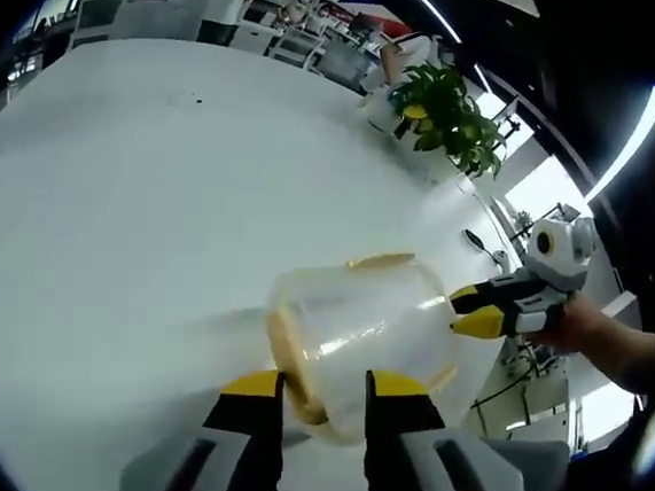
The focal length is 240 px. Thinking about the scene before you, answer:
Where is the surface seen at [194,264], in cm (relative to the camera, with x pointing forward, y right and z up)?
(17.3, -10.6, -1.4)

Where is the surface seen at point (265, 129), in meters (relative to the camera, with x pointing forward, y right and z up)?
(0.344, -0.097, 0.184)

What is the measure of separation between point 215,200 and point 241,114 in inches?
8.22

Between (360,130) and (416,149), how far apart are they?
0.534 feet

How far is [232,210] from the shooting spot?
0.733ft

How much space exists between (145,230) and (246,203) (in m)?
0.107

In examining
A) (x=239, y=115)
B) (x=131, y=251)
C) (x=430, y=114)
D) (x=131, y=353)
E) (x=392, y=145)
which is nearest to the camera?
(x=131, y=353)

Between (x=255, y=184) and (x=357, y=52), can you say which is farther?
(x=357, y=52)

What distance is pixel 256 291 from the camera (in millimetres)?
190

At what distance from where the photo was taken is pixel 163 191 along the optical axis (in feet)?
0.625

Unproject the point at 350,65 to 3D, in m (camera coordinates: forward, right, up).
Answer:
(1.937, 0.226, 1.804)

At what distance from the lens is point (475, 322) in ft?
0.551

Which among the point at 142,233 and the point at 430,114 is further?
the point at 430,114

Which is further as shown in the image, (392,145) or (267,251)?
(392,145)

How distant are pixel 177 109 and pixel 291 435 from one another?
0.414 metres

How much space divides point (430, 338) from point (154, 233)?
0.239m

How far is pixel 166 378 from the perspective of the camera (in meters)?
0.115

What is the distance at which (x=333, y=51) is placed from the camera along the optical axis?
70.70 inches

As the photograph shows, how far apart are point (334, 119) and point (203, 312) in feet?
1.707

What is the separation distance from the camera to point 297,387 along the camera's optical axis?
102 mm

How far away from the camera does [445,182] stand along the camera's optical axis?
30.02 inches

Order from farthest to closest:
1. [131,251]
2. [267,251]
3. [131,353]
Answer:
[267,251] → [131,251] → [131,353]

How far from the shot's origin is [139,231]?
0.517 feet
